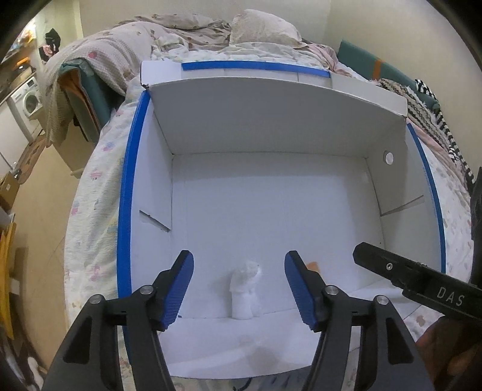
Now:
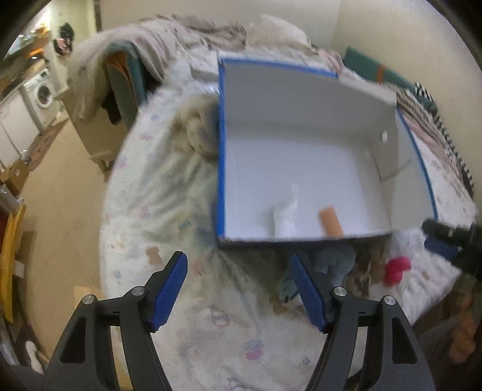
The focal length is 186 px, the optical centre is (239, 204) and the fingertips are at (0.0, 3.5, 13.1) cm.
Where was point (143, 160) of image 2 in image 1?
[91, 208]
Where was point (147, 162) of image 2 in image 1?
[95, 210]
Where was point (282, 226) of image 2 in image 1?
[241, 301]
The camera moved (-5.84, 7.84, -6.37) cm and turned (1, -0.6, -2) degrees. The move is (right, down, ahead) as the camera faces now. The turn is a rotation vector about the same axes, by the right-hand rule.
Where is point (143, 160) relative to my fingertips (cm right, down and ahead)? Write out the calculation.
Same point in image 1: (91, 208)
Lens distortion: too large to triangulate
Estimated depth ≈ 28.8 cm
Right of the camera ≈ -16.7 cm
Down from the camera ≈ -7.7 cm
Offset = (right, down, depth) - fingertips = (-16.7, -7.7, 28.8) - (0.0, 3.5, 13.1) = (-16.7, -11.2, 15.7) cm
Between the fingers? no
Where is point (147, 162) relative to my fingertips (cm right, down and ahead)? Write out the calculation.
Same point in image 1: (95, 210)
Lens distortion: too large to triangulate
Estimated depth ≈ 28.6 cm
Right of the camera ≈ -15.7 cm
Down from the camera ≈ -7.3 cm
Offset = (right, down, depth) - fingertips = (-15.7, -7.3, 28.6) - (0.0, 3.5, 13.1) = (-15.7, -10.8, 15.5) cm
Between the fingers? no
